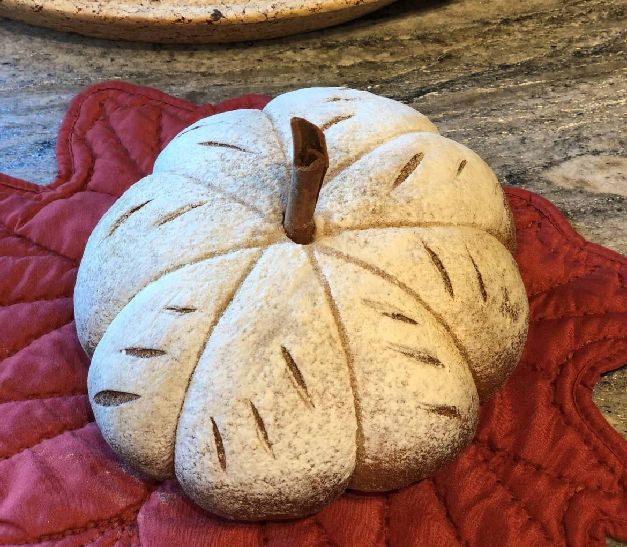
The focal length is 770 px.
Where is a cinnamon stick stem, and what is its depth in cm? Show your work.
Location: (305, 179)
Edges: (299, 243), (310, 122)
Span in pixels = √((310 − 299)² + (243 − 122)²) = 121 px
Real span ≈ 5.7 cm
Depth = focal length × real span / span in pixels = 770 × 5.7 / 121 = 36.3 cm
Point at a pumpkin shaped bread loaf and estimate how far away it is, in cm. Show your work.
Location: (300, 304)
Edges: (96, 417), (501, 194)
Span in pixels = √((501 − 96)² + (417 − 194)²) = 462 px
Real span ≈ 24.3 cm
Depth = focal length × real span / span in pixels = 770 × 24.3 / 462 = 40.5 cm
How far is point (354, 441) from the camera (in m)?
0.40
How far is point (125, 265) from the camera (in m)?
0.42
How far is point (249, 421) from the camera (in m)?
0.38
